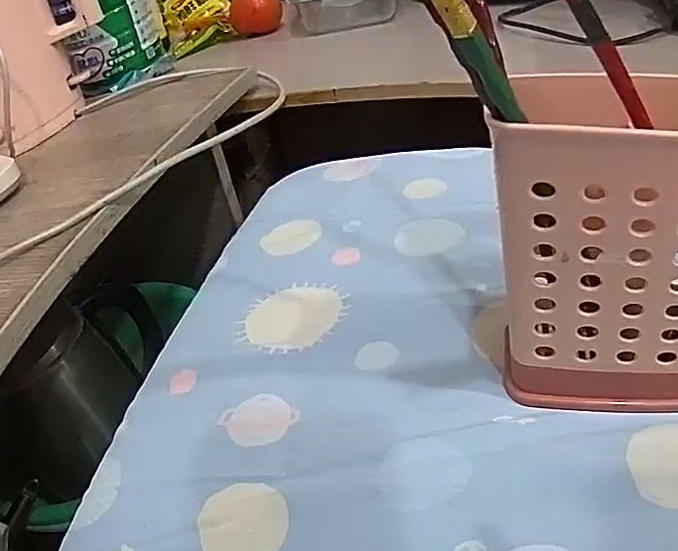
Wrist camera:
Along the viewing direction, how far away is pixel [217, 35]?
around 0.847 m
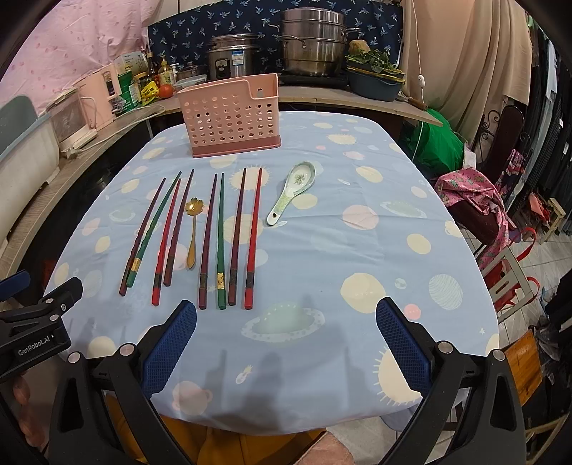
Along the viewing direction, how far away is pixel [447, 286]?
around 0.208 m
